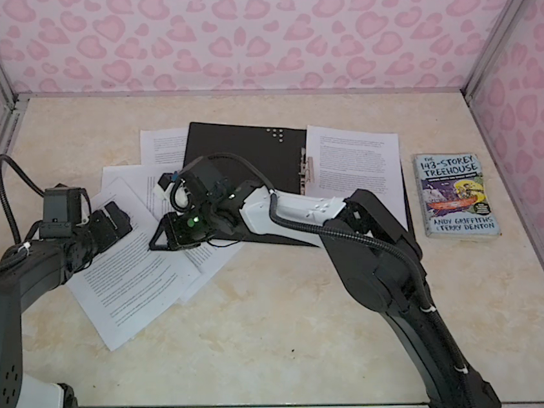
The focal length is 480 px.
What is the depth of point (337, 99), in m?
1.23
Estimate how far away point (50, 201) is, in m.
0.74
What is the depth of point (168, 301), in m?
0.89
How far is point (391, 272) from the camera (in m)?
0.59
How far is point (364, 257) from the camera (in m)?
0.58
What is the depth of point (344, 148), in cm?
112.5
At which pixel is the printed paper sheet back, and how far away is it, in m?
(158, 148), 1.129 m
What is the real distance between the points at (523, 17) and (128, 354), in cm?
107.0
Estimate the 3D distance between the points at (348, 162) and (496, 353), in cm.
44.7
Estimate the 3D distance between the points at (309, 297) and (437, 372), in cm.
29.4
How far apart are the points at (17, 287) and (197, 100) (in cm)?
79.2
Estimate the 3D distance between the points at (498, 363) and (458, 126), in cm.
55.1
